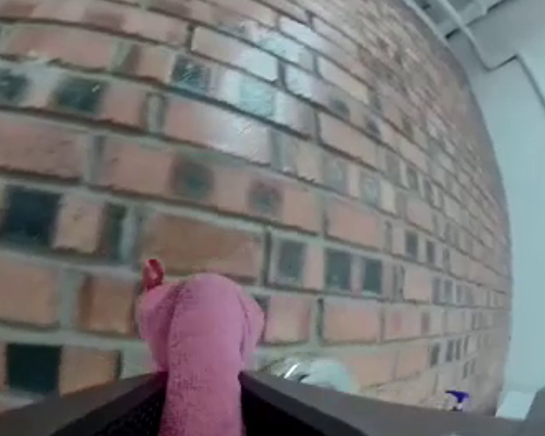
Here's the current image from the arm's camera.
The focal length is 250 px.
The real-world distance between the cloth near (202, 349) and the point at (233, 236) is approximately 15cm.
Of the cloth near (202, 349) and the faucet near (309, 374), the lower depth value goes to the cloth.
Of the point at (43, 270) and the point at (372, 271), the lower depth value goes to the point at (43, 270).
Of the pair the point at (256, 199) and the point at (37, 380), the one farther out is the point at (256, 199).
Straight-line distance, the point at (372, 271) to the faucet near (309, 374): 22cm.
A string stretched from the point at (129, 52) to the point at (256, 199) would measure 20cm.
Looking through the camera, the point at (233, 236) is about 23cm away.
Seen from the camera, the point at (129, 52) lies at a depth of 21cm.
